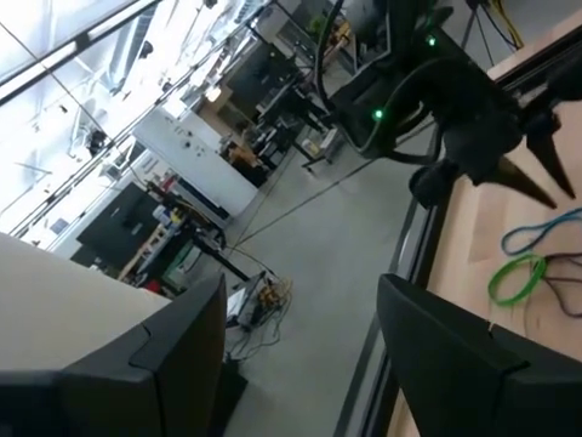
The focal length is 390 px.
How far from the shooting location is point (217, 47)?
5033 millimetres

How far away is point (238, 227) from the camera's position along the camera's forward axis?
16.891ft

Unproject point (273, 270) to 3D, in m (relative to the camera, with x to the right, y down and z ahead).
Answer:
(-0.180, 0.505, 3.843)

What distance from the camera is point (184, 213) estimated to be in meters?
3.36

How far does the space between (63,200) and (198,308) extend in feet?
16.75

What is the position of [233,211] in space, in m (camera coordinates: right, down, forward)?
(-0.762, -0.086, 5.109)

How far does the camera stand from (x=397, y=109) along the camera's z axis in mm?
357

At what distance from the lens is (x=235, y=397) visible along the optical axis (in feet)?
8.62

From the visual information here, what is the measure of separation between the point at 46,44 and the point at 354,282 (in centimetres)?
359.7

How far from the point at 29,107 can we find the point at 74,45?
885mm

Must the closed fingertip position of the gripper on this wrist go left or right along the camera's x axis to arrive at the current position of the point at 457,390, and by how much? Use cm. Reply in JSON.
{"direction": "right", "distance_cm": 2.6}

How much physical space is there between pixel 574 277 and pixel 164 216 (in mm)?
3150

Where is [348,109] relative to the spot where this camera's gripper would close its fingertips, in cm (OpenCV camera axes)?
(4.8, -11.8, 25.0)

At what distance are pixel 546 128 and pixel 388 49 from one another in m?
0.15

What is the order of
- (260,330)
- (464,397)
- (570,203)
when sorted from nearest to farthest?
(464,397)
(570,203)
(260,330)

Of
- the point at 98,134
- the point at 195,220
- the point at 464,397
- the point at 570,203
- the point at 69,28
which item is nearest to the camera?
the point at 464,397

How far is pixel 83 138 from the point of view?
460.9 cm

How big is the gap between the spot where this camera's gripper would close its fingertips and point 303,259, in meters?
3.39

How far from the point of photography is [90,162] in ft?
15.13

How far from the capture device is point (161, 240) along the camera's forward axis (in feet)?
10.57

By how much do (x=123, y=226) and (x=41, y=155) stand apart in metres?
2.10

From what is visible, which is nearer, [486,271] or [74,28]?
[486,271]

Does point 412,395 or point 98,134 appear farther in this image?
point 98,134

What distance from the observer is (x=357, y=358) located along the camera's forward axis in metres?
2.07

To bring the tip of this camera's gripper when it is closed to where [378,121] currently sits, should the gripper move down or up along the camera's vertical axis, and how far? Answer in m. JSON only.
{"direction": "up", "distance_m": 0.106}

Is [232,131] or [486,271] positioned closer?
[486,271]

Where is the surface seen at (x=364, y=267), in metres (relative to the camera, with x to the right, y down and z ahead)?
(0.480, 0.327, 2.635)
